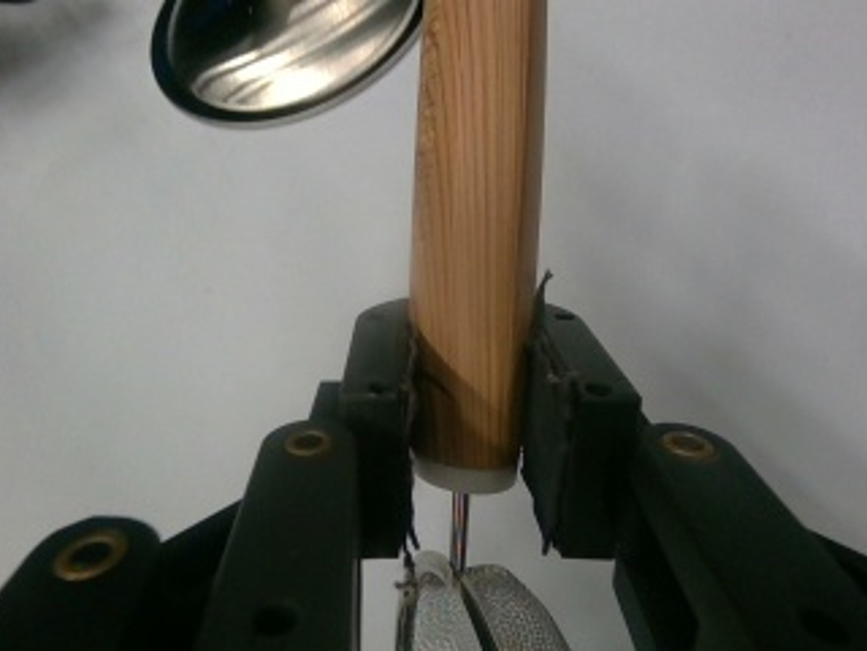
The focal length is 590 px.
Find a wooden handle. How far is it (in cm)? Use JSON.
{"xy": [483, 33], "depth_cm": 8.8}
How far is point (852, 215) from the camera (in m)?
0.18
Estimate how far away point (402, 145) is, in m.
0.23
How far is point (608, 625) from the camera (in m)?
0.16
